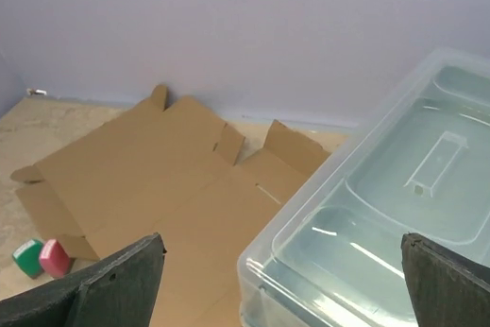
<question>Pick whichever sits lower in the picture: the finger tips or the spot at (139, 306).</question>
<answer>the spot at (139, 306)</answer>
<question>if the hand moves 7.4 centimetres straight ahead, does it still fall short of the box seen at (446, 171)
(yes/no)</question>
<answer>yes</answer>
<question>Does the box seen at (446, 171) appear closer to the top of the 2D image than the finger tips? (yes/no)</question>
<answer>yes</answer>
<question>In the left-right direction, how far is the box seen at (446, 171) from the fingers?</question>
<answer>152 millimetres right</answer>
